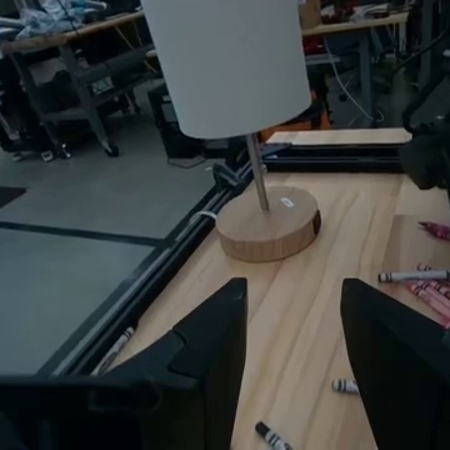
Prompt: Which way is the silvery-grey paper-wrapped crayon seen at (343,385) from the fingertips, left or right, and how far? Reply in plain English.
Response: 2 inches right to line up with the silvery-grey paper-wrapped crayon seen at (343,385).

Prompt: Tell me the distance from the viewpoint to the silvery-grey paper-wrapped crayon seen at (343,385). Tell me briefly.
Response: About 13 inches from the camera.

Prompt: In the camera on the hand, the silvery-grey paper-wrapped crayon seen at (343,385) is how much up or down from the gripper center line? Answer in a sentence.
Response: Nudge it 7 inches down.

